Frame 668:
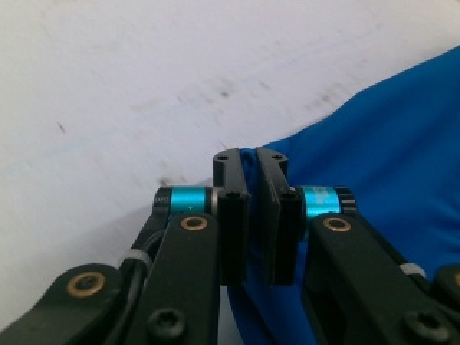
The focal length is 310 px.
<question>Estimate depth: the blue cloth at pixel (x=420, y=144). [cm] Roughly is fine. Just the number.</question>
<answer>18</answer>
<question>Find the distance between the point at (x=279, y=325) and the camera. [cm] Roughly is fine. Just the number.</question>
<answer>10</answer>
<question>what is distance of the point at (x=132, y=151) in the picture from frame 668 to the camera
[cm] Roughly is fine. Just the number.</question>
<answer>15</answer>
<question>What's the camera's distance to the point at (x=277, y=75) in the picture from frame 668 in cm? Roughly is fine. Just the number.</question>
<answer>22</answer>
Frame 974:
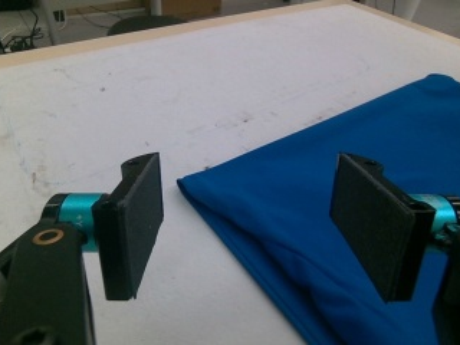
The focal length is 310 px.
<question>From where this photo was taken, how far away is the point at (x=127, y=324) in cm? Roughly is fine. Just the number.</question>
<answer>16</answer>
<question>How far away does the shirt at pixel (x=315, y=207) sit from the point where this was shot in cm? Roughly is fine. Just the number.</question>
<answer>22</answer>
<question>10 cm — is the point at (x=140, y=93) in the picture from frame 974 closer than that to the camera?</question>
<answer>No.</answer>
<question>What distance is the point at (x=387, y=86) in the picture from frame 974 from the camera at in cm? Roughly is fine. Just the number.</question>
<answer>37</answer>
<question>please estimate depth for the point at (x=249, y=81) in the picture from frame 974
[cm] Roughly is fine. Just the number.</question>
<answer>35</answer>
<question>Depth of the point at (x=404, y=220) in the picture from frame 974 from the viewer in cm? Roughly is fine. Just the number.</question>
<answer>8</answer>
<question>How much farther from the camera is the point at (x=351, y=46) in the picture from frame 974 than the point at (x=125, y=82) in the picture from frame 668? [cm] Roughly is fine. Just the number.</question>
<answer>27</answer>
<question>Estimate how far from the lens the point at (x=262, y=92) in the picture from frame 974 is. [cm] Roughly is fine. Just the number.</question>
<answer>34</answer>
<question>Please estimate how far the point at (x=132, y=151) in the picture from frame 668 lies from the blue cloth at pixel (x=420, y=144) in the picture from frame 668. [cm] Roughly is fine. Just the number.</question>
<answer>16</answer>
